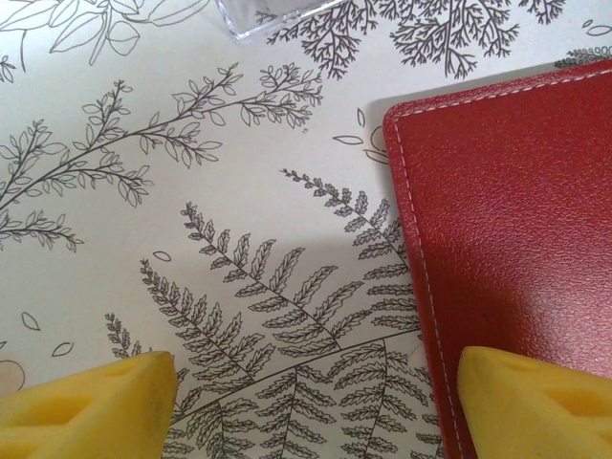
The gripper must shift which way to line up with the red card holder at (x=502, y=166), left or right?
Right, that's it.
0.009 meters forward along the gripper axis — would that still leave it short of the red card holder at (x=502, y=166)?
Yes
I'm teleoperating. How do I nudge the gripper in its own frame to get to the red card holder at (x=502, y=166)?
Go 0.047 meters to the right, 0.045 meters up and 0.022 meters forward.
